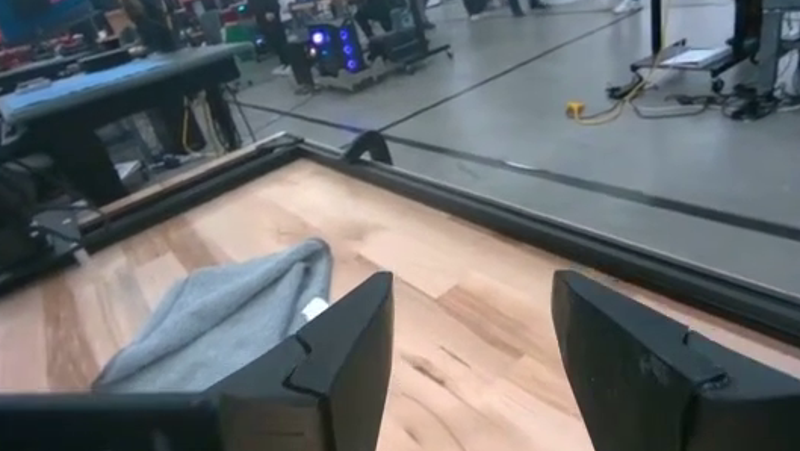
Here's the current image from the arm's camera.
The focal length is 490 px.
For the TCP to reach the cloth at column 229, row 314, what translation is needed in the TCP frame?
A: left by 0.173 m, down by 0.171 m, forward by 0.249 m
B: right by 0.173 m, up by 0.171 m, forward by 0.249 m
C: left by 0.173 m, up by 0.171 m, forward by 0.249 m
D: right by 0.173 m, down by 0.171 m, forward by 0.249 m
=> A
